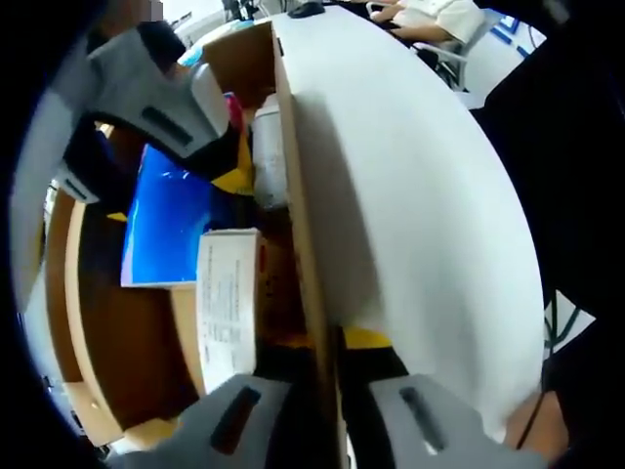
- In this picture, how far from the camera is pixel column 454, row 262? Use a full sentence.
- The z-distance from the camera to pixel column 454, row 262 is 13.4 cm.
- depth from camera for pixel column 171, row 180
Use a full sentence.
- Looking through the camera, pixel column 171, row 180 is about 9.2 cm away.
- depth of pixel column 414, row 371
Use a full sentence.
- The depth of pixel column 414, row 371 is 11.9 cm.
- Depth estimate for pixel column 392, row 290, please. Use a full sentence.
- From the viewpoint of this photo, pixel column 392, row 290 is 13.3 cm away.
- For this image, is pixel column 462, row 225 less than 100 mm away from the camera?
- no
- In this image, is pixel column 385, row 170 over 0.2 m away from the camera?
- no
